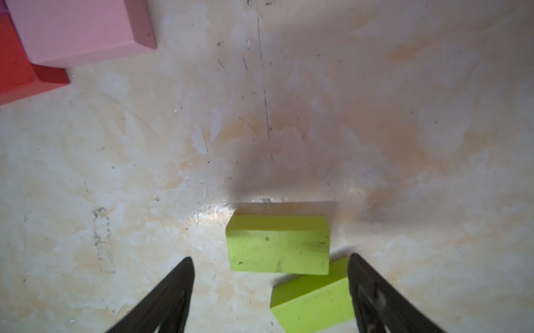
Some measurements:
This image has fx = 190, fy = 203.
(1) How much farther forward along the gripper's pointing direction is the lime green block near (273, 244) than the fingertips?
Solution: Around 0.018m
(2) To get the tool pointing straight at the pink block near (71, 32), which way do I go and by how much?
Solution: 0.098m left and 0.101m up
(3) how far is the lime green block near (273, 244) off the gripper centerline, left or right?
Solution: 0.003m right
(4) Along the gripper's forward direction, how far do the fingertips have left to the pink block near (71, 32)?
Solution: Around 0.046m
